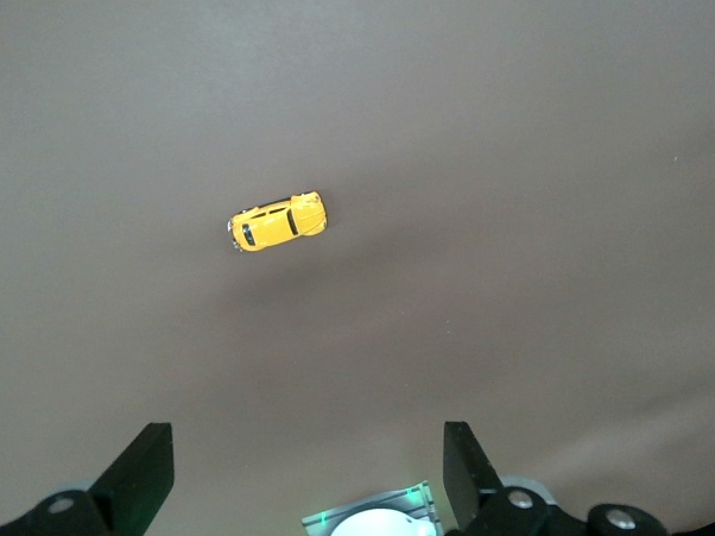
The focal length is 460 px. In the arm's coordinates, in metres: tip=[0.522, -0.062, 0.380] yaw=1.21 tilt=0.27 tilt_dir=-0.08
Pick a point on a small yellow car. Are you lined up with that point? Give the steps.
Small yellow car: at (285, 220)
Spot straight below the gripper: (302, 201)
Error right in the picture: about -0.019 m
Error up in the picture: about -0.018 m
Picture right, in the arm's axes = (cos(yaw), sin(yaw)) = (cos(1.21), sin(1.21)) = (0.353, 0.936)
Picture up, in the arm's axes = (-sin(yaw), cos(yaw)) = (-0.936, 0.353)
Move = error right * picture right + error up * picture up = -0.019 * (0.353, 0.936) + (-0.018) * (-0.936, 0.353) = (0.010, -0.024) m
New position = tip + move = (0.522, -0.062) + (0.010, -0.024) = (0.532, -0.086) m
Distance to move = sqrt(0.010^2 + (-0.024)^2) = 0.026 m
Lined up (within 0.02 m)? 0.026 >= 0.02, so no
